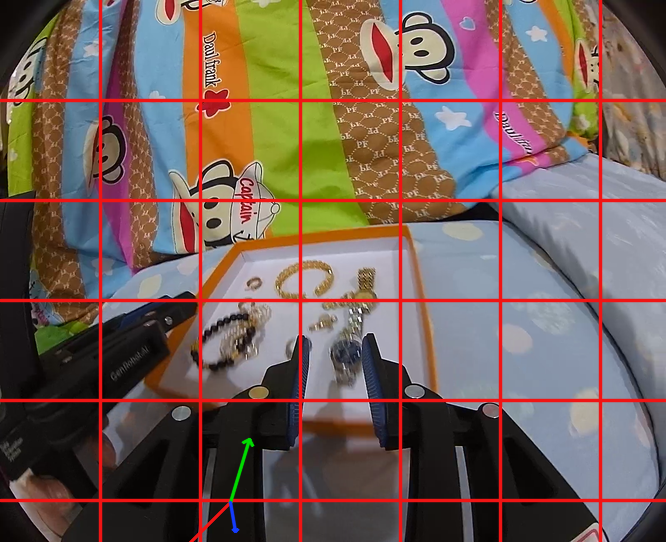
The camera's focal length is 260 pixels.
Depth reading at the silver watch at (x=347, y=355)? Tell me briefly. Looking through the camera, the silver watch at (x=347, y=355) is about 16.9 cm away.
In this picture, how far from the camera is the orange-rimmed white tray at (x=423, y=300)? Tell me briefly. From the viewpoint of this photo, the orange-rimmed white tray at (x=423, y=300) is 18.3 cm away.
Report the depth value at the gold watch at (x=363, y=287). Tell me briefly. The estimated depth of the gold watch at (x=363, y=287) from the camera is 23.4 cm.
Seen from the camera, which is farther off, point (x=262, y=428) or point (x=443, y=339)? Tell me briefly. For point (x=262, y=428) versus point (x=443, y=339), the deeper object is point (x=443, y=339).
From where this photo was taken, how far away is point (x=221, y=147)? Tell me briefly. Looking through the camera, point (x=221, y=147) is about 37.9 cm away.
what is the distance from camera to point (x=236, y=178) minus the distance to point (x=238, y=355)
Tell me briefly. The difference in camera distance, point (x=236, y=178) minus point (x=238, y=355), is 20.8 cm.
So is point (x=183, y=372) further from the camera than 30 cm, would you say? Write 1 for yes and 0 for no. 0
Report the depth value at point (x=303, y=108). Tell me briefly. Seen from the camera, point (x=303, y=108) lies at a depth of 36.3 cm.
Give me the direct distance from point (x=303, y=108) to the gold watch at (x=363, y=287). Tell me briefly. Point (x=303, y=108) and the gold watch at (x=363, y=287) sit about 33.2 cm from each other.
